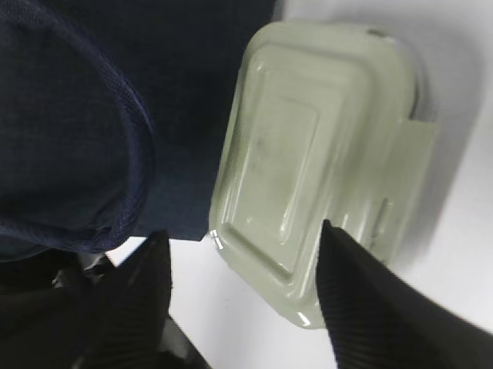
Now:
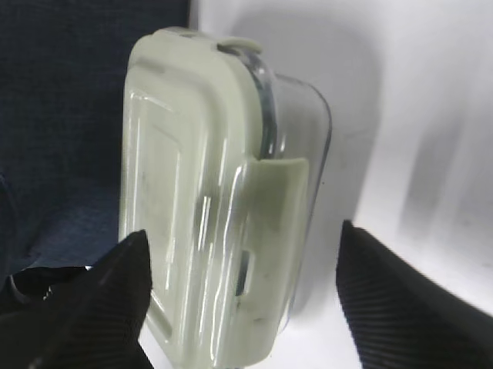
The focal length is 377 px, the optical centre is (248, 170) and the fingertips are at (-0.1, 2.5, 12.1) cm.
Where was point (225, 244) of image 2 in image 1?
[368, 193]
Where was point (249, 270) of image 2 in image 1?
[385, 216]
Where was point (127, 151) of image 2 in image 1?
[243, 120]
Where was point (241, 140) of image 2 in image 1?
[398, 102]
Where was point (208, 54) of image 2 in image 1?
[361, 37]
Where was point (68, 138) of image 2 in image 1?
[175, 108]
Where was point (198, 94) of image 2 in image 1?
[353, 67]
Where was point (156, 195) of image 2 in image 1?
[278, 158]
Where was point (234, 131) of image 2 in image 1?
[391, 96]
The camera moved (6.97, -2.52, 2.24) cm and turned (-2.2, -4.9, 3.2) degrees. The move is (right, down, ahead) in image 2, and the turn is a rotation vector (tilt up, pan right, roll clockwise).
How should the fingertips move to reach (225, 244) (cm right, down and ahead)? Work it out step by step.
Same point in image 1: (368, 193)
Lens distortion: small
With the camera's turn undone = (368, 193) rotated by (2.2, 4.9, -3.2) degrees = (405, 171)
Disparity in x = 405 - 225 = 180 px
Pixels from centre = 405 - 248 = 157 px
Depth = (focal length * move right - pixels from centre * move ahead) / disparity = (377 * 6.97 - 157 * 2.24) / 180 = (2627.69 - 351.68) / 180 = 2276.01 / 180 = 12.6 cm
Right of the camera = (x - centre x) * depth / focal length = (225 - 248) * 12.6 / 377 = -0.8 cm
Down from the camera = (y - centre y) * depth / focal length = (244 - 170) * 12.6 / 377 = 2.5 cm
Offset = (right, down, depth) - fingertips = (-0.8, 2.5, 12.6) - (-0.1, 2.5, 12.1) = (-0.7, 0.0, 0.5) cm
If I closed now, would that point be between the fingertips? maybe
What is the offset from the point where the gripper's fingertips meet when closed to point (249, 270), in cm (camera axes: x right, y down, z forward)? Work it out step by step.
Same point in image 1: (385, 216)
Lens distortion: small
With the camera's turn undone = (385, 216) rotated by (2.2, 4.9, -3.2) degrees = (424, 194)
Disparity in x = 424 - 249 = 175 px
Pixels from centre = 424 - 248 = 176 px
Depth = (focal length * move right - pixels from centre * move ahead) / disparity = (377 * 6.97 - 176 * 2.24) / 175 = (2627.69 - 394.24) / 175 = 2233.45 / 175 = 12.8 cm
Right of the camera = (x - centre x) * depth / focal length = (249 - 248) * 12.8 / 377 = 0.0 cm
Down from the camera = (y - centre y) * depth / focal length = (270 - 170) * 12.8 / 377 = 3.4 cm
Offset = (right, down, depth) - fingertips = (0.0, 3.4, 12.8) - (-0.1, 2.5, 12.1) = (0.1, 0.9, 0.7) cm
If I closed now, would that point be between the fingertips? maybe
